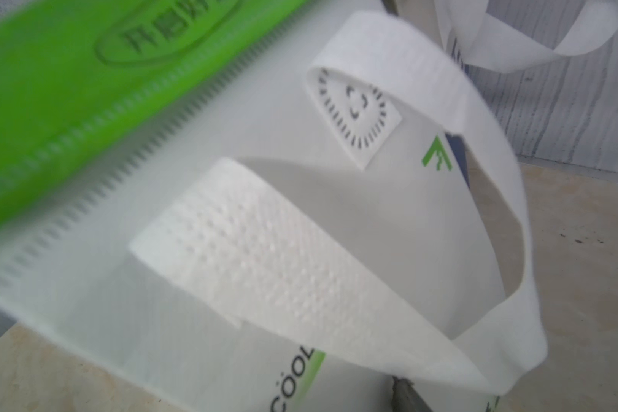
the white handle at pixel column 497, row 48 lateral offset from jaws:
104 millimetres to the right
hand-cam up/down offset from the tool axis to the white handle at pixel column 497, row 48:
114 millimetres up
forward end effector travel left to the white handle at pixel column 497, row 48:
116 millimetres
